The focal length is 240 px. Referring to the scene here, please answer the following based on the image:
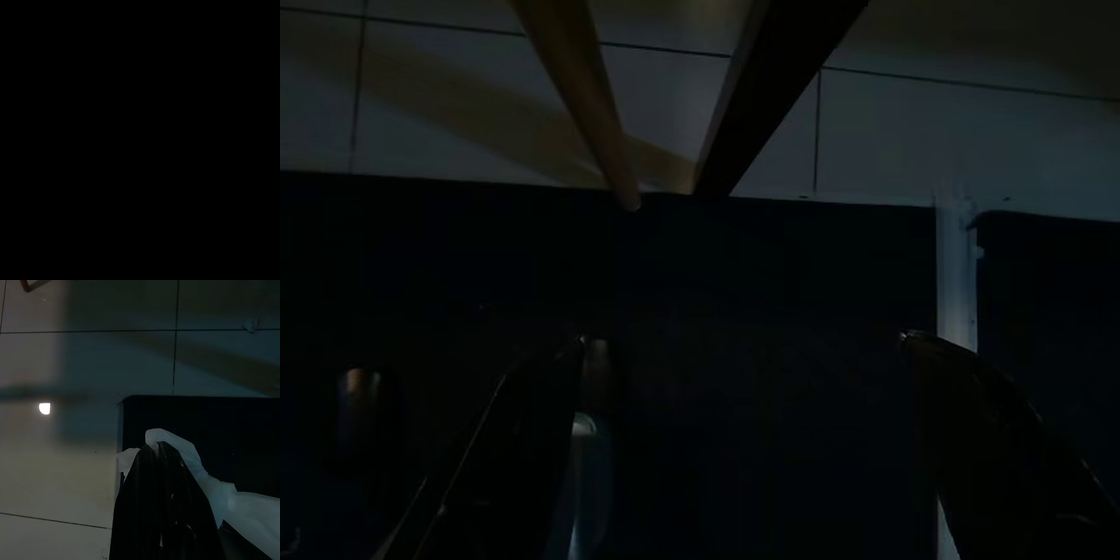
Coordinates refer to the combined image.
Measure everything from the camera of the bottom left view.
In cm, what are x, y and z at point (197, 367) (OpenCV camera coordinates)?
(16.3, -14.9, 66.4)

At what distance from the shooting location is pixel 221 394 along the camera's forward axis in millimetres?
644

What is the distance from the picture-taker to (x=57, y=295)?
0.747 m

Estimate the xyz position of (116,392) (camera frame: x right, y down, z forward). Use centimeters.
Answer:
(-6.8, -8.1, 68.6)

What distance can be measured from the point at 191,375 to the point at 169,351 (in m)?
0.096

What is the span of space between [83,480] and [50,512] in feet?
0.462

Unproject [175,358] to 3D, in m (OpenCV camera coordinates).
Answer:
(0.102, -0.177, 0.676)

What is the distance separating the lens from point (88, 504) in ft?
2.170

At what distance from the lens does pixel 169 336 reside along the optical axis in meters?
0.687

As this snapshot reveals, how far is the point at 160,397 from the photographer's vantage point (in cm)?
66.8

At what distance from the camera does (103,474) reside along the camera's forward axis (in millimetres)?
664

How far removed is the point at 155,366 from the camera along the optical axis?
68.1 cm

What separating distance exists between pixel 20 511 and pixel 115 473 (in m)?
0.321

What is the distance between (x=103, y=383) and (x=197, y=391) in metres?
0.274

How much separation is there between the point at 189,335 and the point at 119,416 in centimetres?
30.8

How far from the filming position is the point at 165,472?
0.082 metres

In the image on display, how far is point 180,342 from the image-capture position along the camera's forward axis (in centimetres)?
67.9

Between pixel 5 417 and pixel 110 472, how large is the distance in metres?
0.386
